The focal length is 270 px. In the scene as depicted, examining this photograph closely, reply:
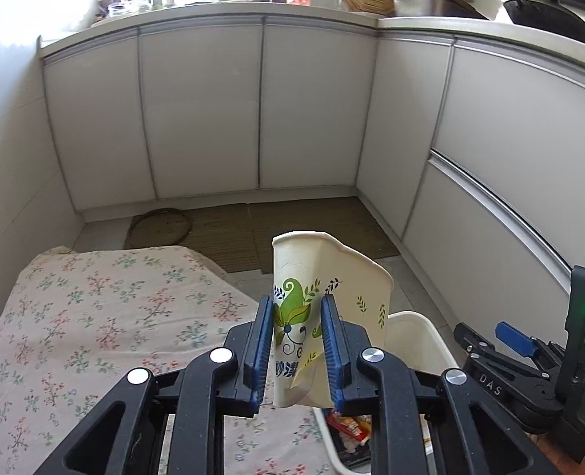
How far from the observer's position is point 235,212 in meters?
1.052

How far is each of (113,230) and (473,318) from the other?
1241 millimetres

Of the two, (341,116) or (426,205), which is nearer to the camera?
(426,205)

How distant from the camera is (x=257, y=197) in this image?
42.65 inches

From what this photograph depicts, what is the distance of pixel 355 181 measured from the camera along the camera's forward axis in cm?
112.4

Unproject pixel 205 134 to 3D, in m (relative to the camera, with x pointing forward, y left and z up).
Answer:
(0.856, 0.296, 0.351)

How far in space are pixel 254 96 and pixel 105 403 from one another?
0.921m

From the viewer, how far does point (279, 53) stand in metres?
0.735

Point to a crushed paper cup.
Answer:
[334, 275]

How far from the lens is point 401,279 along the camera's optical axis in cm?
82.7

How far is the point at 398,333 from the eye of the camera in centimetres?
41.4

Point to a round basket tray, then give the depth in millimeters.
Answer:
(159, 231), 939 millimeters

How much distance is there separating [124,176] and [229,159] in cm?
40.8

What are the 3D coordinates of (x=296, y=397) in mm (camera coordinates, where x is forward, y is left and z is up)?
(109, -1, -73)

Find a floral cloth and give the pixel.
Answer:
(98,324)

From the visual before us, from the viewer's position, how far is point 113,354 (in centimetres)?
31.2

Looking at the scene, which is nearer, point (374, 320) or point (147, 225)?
point (374, 320)

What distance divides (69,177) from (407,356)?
121.6cm

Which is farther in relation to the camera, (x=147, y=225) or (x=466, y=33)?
(x=147, y=225)

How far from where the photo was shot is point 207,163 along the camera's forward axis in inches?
36.46

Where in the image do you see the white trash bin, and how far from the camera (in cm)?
(414, 328), 40.5 cm
